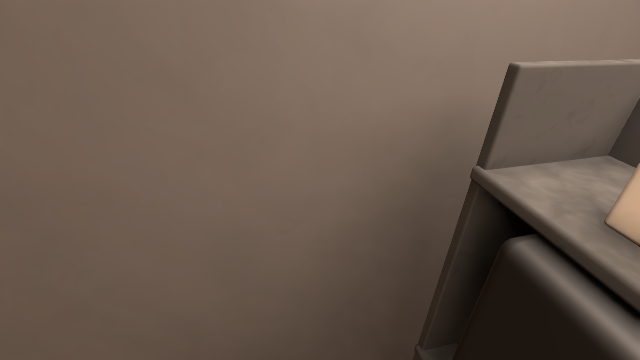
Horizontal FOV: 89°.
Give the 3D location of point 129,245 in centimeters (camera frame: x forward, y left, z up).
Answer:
(81.7, 47.8, -16.4)

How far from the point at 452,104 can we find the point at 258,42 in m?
0.518

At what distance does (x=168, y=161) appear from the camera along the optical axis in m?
0.732

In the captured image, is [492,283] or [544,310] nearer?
[544,310]

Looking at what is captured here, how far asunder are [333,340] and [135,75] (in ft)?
3.714

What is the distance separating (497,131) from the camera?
20.39 inches

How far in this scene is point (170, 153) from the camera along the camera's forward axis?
724 millimetres

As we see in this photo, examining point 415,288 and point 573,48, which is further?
point 415,288

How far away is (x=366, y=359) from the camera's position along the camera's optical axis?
142.3 cm

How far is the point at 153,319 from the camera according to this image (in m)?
0.968

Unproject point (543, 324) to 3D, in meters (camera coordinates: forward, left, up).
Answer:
(0.415, -0.285, -0.184)

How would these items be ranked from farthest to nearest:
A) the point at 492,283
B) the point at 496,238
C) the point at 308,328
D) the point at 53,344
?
the point at 308,328, the point at 53,344, the point at 496,238, the point at 492,283

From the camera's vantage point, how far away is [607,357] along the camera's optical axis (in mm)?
343

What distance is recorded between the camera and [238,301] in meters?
1.024

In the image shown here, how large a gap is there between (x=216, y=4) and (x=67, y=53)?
27.8 centimetres

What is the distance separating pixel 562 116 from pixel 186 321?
1.086 metres

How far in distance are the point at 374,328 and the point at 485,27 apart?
3.657ft

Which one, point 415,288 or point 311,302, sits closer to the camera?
point 311,302

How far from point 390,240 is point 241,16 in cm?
77.5

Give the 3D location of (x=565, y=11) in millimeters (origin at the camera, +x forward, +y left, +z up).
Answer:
(801, -604, 415)

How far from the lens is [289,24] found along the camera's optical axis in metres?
0.653

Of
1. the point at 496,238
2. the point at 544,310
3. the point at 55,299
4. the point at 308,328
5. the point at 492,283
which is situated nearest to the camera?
the point at 544,310

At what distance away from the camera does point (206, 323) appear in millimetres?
1037
